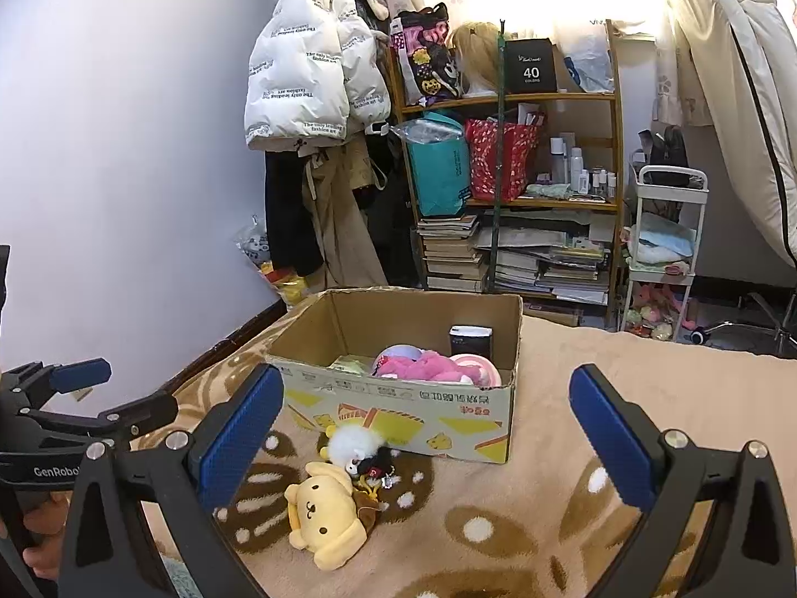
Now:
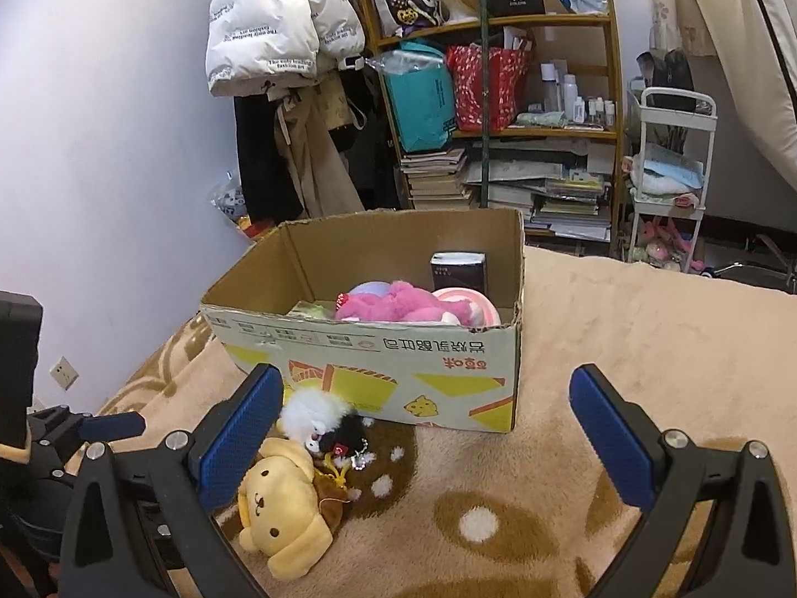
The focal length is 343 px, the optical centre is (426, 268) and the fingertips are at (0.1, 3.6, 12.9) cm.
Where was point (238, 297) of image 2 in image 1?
[292, 349]
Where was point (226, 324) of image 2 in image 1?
[290, 373]
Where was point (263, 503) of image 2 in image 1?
[314, 509]
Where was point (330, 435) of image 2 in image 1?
[368, 460]
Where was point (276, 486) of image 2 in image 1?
[325, 497]
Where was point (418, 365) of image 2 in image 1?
[442, 411]
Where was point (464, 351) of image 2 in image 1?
[475, 402]
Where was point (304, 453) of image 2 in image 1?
[345, 474]
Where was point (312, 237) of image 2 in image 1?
[351, 305]
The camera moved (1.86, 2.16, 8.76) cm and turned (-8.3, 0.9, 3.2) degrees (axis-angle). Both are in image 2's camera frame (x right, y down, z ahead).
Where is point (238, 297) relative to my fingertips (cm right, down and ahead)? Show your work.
In image 1: (292, 349)
Lens distortion: too large to triangulate
Depth by eye ≈ 27.9 cm
Right of the camera ≈ -17.2 cm
Down from the camera ≈ 2.6 cm
Offset = (right, down, depth) − fingertips = (-17.2, 2.6, 27.9) − (0.1, 3.6, 12.9) = (-17.3, -1.0, 15.0) cm
Between the fingers? no
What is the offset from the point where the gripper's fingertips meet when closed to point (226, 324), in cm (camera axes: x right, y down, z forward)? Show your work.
In image 1: (290, 373)
Lens distortion: too large to triangulate
Depth by eye ≈ 22.7 cm
Right of the camera ≈ -15.3 cm
Down from the camera ≈ 4.3 cm
Offset = (right, down, depth) − fingertips = (-15.3, 4.3, 22.7) − (0.1, 3.6, 12.9) = (-15.4, 0.7, 9.8) cm
Between the fingers? no
